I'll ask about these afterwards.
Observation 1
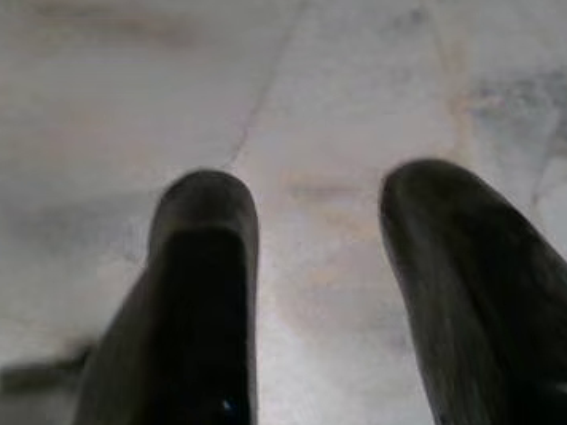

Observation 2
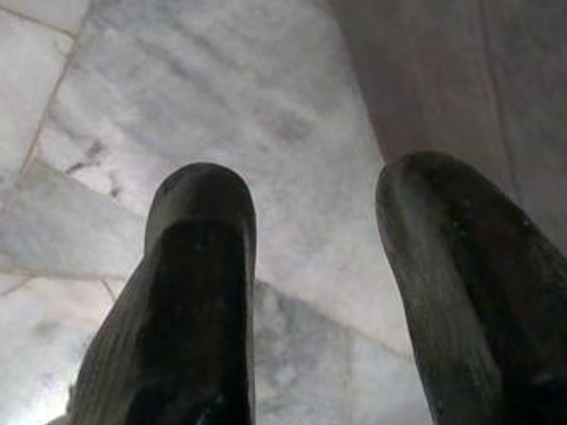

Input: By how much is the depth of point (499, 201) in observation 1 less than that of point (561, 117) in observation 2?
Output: 18.7 centimeters
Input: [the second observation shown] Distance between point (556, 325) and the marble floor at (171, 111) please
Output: 60.4 centimeters
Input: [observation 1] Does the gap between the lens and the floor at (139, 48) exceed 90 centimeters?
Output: nope
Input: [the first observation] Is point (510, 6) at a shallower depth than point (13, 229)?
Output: nope
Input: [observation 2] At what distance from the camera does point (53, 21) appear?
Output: 62.1 centimeters
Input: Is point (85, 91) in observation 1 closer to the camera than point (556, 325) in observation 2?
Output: nope
